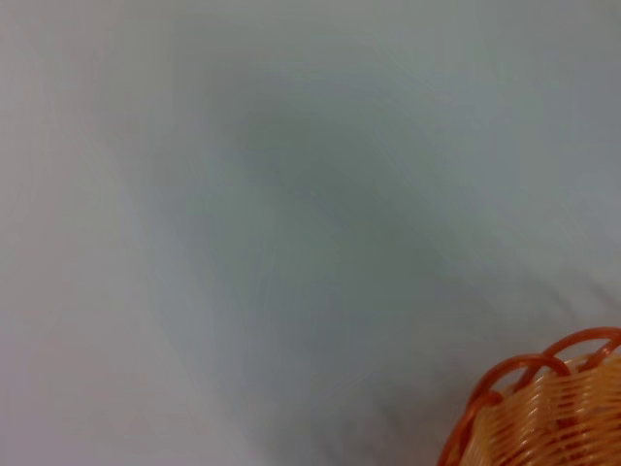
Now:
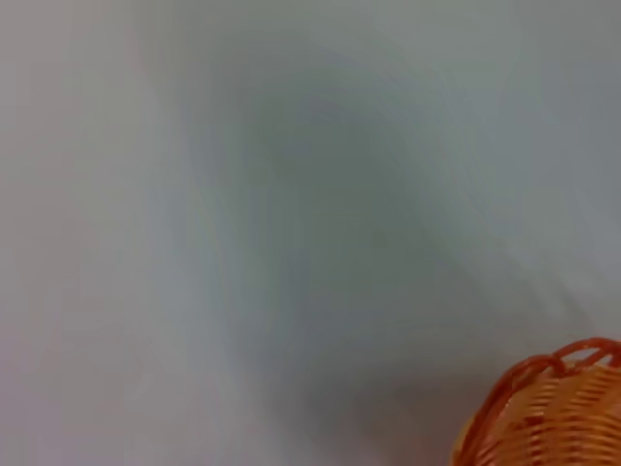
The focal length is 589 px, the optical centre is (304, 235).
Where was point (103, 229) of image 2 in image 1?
[83, 313]
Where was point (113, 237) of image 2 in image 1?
[94, 319]
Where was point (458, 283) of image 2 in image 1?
[468, 294]
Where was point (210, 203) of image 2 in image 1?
[188, 262]
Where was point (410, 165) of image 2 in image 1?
[392, 177]
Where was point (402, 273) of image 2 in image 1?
[405, 296]
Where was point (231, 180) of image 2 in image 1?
[205, 233]
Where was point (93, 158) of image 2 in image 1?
[60, 240]
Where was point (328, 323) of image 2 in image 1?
[336, 367]
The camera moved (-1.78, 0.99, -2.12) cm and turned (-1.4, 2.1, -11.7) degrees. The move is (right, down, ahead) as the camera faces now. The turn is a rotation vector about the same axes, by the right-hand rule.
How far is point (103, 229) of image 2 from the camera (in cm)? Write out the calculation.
In image 1: (83, 313)
Lens distortion: small
With the camera's turn undone = (83, 313) rotated by (1.4, -2.1, 11.7) degrees = (49, 250)
Disparity in x = 49 - 103 = -54 px
Pixels from centre = 49 - 304 = -255 px
Depth = (focal length * move right - pixels from centre * move ahead) / disparity = (589 * (-1.78) - (-255) * (-2.12)) / (-54) = (-1048.42 - 540.6) / (-54) = -1589.02 / (-54) = 29.4 cm
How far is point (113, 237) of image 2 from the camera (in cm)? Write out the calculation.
In image 1: (94, 319)
Lens distortion: small
With the camera's turn undone = (94, 319) rotated by (1.4, -2.1, 11.7) degrees = (59, 259)
Disparity in x = 59 - 113 = -54 px
Pixels from centre = 59 - 304 = -245 px
Depth = (focal length * move right - pixels from centre * move ahead) / disparity = (589 * (-1.78) - (-245) * (-2.12)) / (-54) = (-1048.42 - 519.4) / (-54) = -1567.82 / (-54) = 29.0 cm
